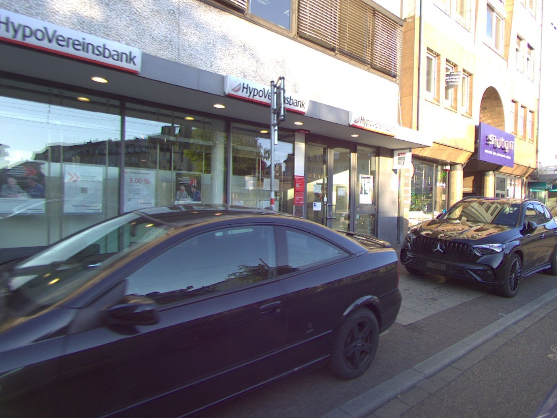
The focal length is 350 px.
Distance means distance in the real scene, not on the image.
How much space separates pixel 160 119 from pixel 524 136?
18.4 metres

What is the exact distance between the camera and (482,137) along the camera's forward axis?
13837mm

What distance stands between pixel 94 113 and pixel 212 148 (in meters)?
2.71

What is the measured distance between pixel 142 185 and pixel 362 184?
6380mm

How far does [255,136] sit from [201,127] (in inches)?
76.2

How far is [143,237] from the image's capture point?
228 cm

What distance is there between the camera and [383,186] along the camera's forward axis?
35.9ft

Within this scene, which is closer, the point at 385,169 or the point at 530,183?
the point at 385,169

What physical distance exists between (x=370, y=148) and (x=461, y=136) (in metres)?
4.54

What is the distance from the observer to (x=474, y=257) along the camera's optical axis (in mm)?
5488

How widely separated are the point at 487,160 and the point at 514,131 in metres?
1.84

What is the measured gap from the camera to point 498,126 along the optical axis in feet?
48.5

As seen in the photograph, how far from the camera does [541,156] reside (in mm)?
21492

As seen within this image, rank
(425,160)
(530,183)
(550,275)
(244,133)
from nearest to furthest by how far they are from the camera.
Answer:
1. (550,275)
2. (244,133)
3. (425,160)
4. (530,183)

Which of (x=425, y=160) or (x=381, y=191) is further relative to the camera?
(x=425, y=160)

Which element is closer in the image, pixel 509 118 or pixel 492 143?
pixel 492 143

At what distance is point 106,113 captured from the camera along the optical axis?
774 centimetres

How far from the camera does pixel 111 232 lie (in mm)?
2508

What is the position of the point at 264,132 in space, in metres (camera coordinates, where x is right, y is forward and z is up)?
(-0.38, 9.28, 1.97)

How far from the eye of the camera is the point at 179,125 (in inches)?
346

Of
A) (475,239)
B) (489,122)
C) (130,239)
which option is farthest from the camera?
(489,122)

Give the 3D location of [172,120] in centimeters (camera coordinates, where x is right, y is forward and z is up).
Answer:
(-222, 741, 180)

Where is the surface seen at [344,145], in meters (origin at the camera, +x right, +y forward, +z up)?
(1.90, 9.86, 1.75)
